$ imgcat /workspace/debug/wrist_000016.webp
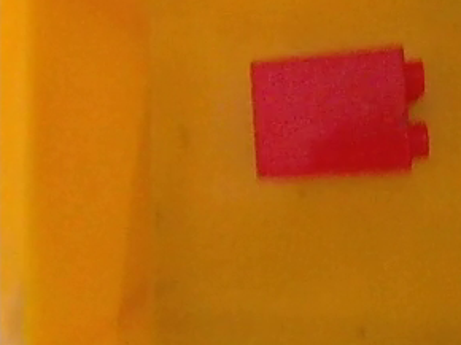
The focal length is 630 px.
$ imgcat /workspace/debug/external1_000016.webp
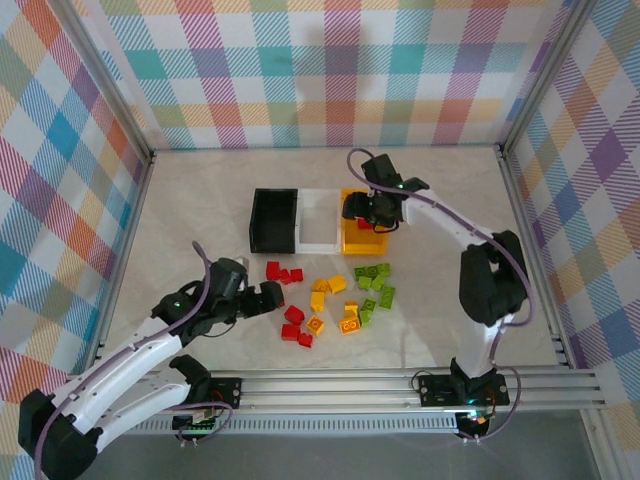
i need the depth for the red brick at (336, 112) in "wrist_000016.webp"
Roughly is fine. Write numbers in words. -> sixteen centimetres
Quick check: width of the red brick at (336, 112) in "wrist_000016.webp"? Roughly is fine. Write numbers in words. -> four centimetres
